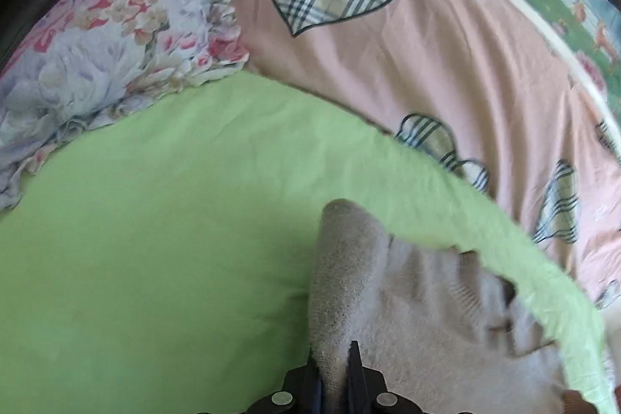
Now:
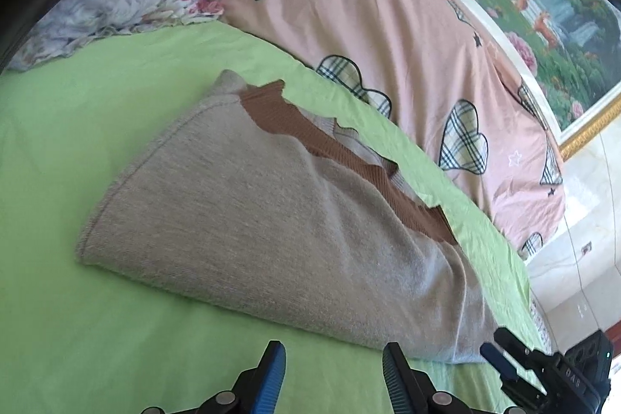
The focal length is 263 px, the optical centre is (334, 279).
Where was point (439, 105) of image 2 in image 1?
[540, 172]
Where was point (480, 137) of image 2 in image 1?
[576, 202]
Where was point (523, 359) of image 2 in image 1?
moved
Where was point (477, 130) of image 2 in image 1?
[575, 195]
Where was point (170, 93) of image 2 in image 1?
[206, 308]
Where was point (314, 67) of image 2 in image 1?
[393, 133]
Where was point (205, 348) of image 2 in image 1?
out of view
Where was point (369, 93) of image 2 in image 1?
[464, 165]
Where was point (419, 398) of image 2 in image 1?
on the gripper
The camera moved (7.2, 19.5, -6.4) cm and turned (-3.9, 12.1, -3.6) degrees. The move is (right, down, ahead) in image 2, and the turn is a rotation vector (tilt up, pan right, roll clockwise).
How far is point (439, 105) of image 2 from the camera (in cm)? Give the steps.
Same point in image 1: (540, 172)
Lens distortion: too large to triangulate
Depth by eye ≈ 46.0 cm
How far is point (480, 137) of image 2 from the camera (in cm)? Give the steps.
Same point in image 1: (576, 202)
Lens distortion: too large to triangulate
Depth by eye ≈ 51.4 cm
